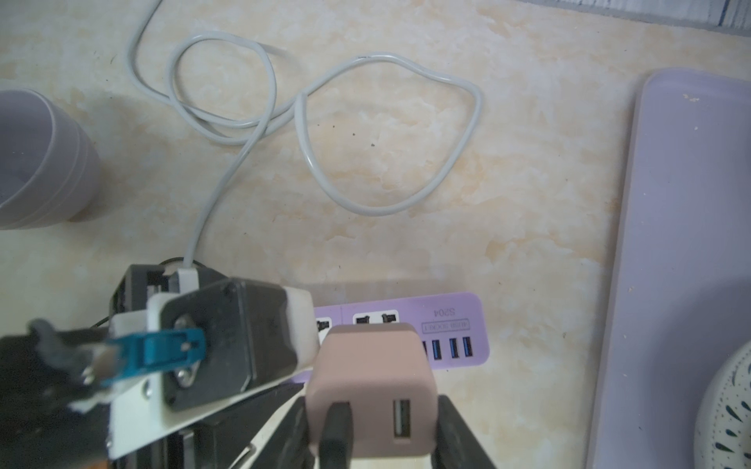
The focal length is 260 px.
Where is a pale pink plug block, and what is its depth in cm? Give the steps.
Position in the image: (372, 385)
Endpoints: (305, 394), (436, 388)
Size in the image = √((436 - 305)² + (394 - 388)²) = 131 px
Real size ≈ 4.0 cm
Depth = focal length · real size / size in the image = 260 · 4.0 / 131 = 7.9 cm
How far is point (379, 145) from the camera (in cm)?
25.8
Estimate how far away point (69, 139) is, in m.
0.216
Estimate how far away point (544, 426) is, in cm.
19.4
